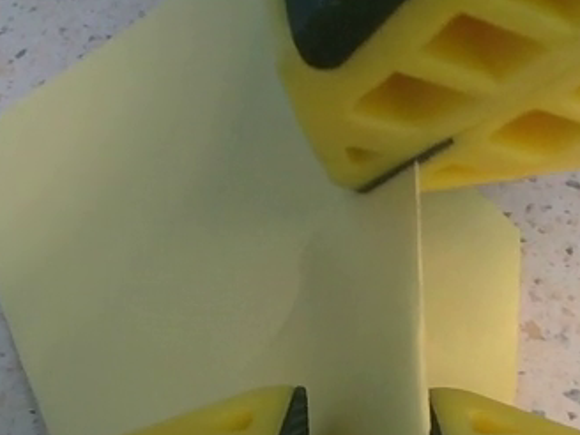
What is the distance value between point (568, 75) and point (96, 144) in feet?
0.397

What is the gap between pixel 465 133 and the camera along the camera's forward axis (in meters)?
0.077

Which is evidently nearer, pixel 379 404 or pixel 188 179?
pixel 379 404

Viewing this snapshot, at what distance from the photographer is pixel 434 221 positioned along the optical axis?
0.464 ft

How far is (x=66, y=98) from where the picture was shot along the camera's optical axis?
173 mm

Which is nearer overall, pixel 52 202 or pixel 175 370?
pixel 175 370

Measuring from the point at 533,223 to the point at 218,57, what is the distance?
0.081 meters

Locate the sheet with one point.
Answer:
(174, 259)

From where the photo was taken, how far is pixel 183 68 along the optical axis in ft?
0.540

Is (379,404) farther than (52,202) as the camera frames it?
No

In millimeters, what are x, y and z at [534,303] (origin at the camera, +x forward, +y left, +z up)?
(130, -47, -16)

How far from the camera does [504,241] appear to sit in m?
0.138

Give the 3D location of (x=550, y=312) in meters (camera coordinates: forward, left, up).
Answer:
(0.128, -0.050, -0.018)

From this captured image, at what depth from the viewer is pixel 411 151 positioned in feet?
0.269

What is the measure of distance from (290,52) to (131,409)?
0.282 ft

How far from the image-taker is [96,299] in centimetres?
14.1

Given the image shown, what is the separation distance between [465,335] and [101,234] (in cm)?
7.7

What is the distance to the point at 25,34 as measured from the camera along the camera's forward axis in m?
0.197
